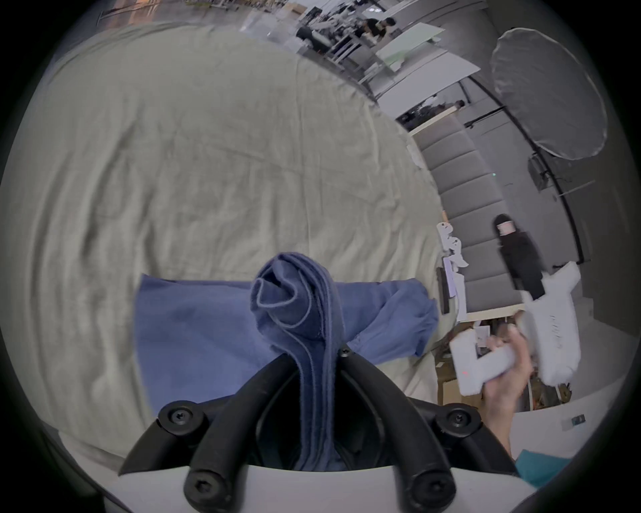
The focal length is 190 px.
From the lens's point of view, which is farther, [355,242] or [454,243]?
[454,243]

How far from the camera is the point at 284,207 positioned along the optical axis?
25.0 cm

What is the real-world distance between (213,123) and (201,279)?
23.0 cm

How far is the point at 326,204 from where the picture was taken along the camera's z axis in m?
0.30

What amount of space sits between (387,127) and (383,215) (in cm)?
60.7

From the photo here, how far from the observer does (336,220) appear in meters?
0.31

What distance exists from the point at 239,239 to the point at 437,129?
1.29 meters

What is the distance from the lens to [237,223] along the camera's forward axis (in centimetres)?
20.3

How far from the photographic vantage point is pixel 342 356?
0.278ft

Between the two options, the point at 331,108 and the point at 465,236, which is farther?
the point at 465,236

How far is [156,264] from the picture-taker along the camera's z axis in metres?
0.14

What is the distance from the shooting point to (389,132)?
701 mm

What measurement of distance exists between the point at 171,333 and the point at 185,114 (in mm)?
292

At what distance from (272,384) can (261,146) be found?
0.30 m

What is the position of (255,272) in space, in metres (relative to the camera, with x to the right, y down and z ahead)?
(-0.072, 0.016, 0.201)

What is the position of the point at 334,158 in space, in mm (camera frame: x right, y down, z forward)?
(28, -204, 360)

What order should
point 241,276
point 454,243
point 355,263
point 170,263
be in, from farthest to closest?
point 454,243
point 355,263
point 241,276
point 170,263

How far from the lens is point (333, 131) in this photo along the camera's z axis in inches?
15.66

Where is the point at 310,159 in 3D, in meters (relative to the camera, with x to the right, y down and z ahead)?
(-0.017, -0.175, 0.312)

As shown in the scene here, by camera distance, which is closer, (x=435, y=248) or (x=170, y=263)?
(x=170, y=263)

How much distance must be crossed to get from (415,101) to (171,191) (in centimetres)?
305.7

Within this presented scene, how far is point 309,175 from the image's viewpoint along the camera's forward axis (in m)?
0.30

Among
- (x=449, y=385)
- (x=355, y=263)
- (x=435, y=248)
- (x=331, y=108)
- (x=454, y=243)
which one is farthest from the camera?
(x=449, y=385)
